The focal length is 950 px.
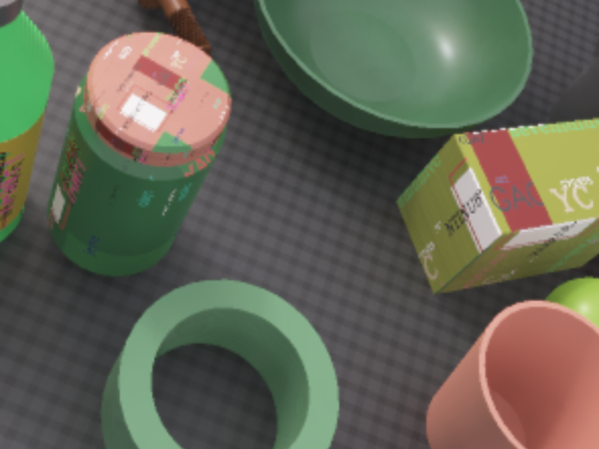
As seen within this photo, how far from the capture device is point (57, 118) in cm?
53.1

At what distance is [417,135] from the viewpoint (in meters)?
0.56

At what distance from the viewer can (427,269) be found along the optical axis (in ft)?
1.85

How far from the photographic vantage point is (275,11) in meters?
0.60

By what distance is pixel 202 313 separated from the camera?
45.9cm

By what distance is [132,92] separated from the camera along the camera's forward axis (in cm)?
40.2

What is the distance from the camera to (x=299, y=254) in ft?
1.79

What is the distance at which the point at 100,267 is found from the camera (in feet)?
1.59

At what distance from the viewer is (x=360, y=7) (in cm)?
64.9
